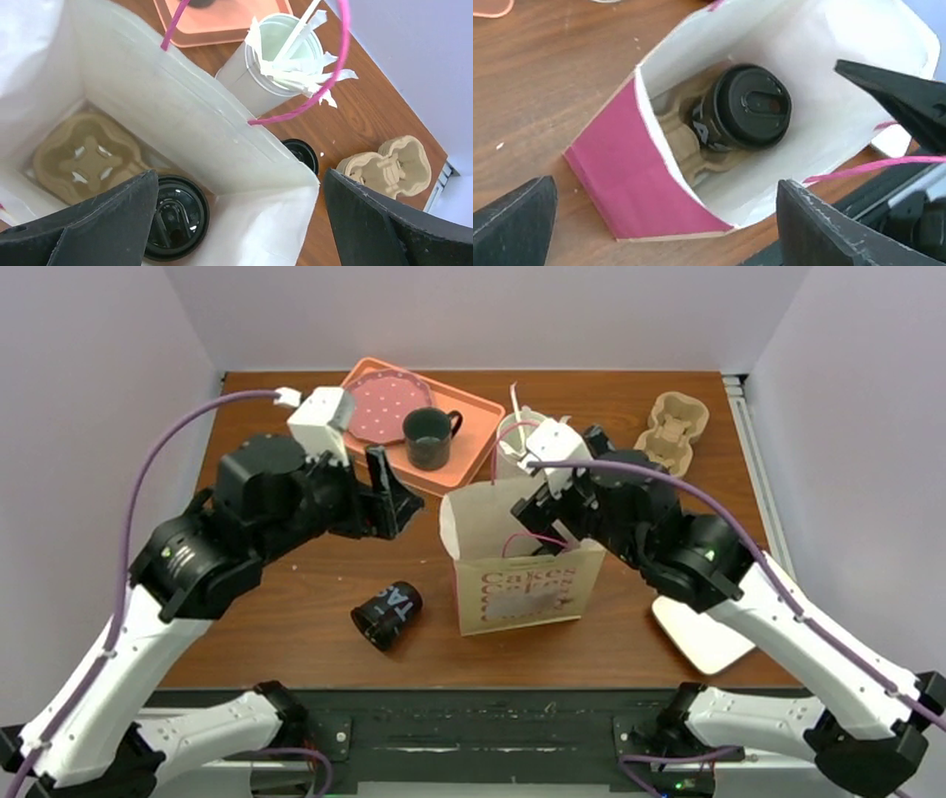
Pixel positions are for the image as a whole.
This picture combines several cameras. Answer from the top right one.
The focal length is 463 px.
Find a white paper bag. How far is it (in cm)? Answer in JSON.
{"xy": [824, 50], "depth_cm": 41.3}
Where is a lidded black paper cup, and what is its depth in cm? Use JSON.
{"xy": [744, 106], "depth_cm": 44.4}
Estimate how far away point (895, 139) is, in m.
0.644
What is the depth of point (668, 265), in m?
0.502
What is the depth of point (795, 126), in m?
0.465
